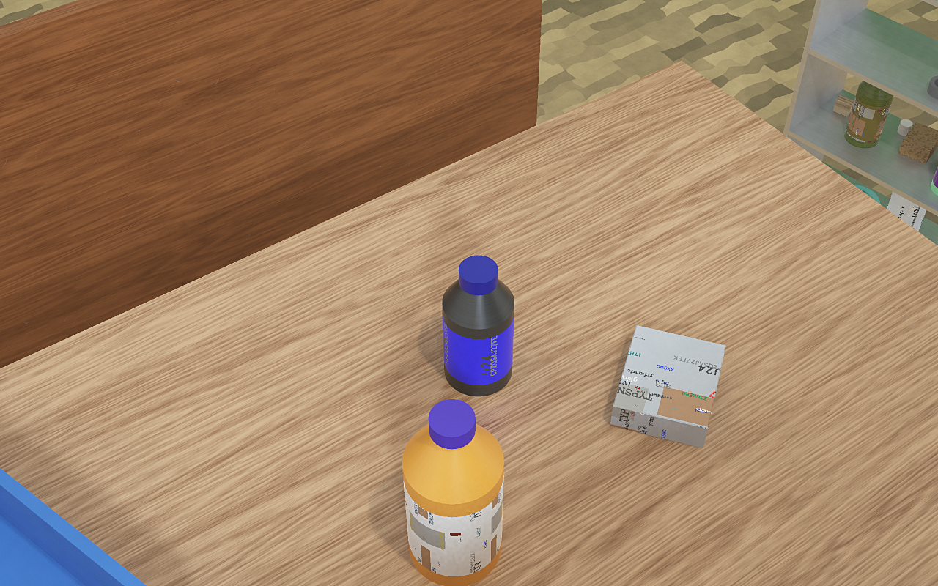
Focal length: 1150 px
Seen from the camera, the box at (668, 386) lies at a depth of ninety-one centimetres.
Seen from the camera, the bottle at (478, 329) lies at a depth of eighty-eight centimetres.
Seen from the camera, point (47, 543) lies at a depth of eighty-one centimetres.
Seen from the camera, point (444, 495) lies at a depth of seventy-four centimetres.
Seen from the camera, point (478, 434) lies at a depth of seventy-five centimetres.
